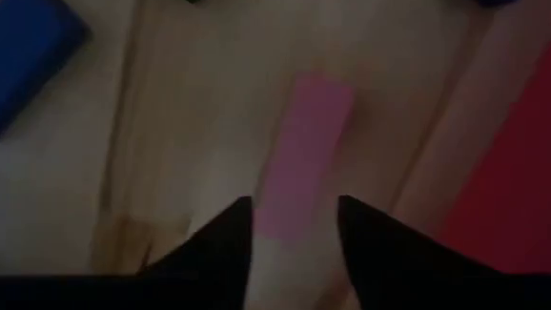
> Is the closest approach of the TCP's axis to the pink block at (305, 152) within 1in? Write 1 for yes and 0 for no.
1
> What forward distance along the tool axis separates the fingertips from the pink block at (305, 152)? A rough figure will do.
3cm.
